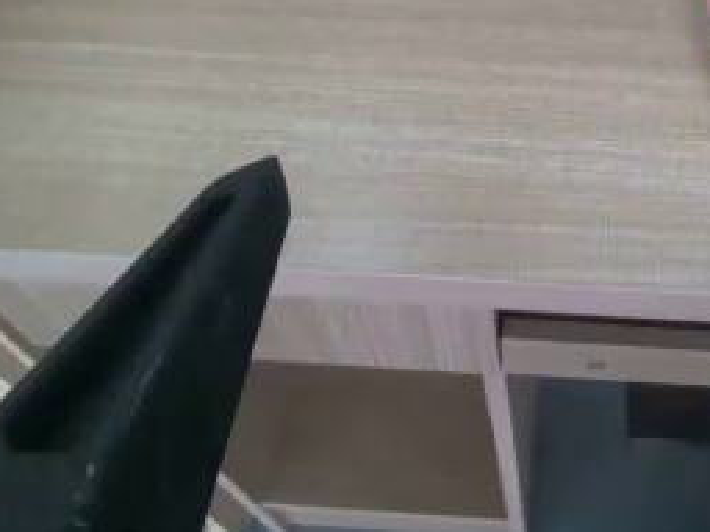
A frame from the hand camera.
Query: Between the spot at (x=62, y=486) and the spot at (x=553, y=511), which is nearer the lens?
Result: spot at (x=62, y=486)
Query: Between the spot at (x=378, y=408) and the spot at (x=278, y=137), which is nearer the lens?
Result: spot at (x=278, y=137)
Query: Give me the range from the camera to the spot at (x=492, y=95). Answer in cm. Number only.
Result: 45.4
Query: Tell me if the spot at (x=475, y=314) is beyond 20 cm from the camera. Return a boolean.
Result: true
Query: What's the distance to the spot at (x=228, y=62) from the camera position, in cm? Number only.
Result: 49.0
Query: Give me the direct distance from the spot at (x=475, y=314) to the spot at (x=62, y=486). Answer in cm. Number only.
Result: 38.4
